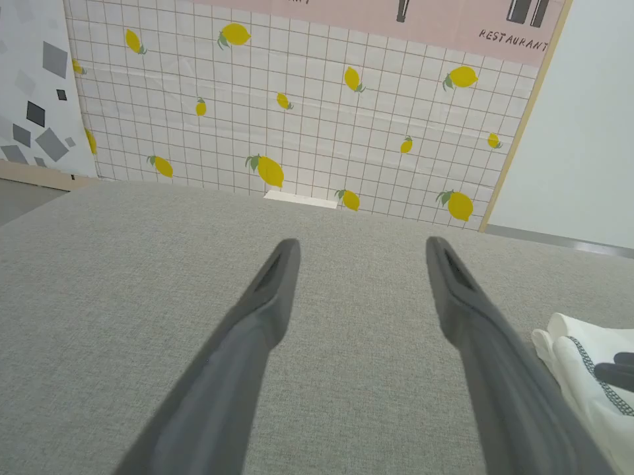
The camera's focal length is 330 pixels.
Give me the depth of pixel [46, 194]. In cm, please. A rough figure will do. 116 cm
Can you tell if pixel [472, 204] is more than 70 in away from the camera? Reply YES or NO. NO
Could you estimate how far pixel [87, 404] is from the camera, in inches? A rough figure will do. 9 in
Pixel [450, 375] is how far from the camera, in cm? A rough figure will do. 25 cm
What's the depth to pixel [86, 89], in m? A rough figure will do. 0.98 m
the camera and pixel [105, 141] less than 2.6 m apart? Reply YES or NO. YES
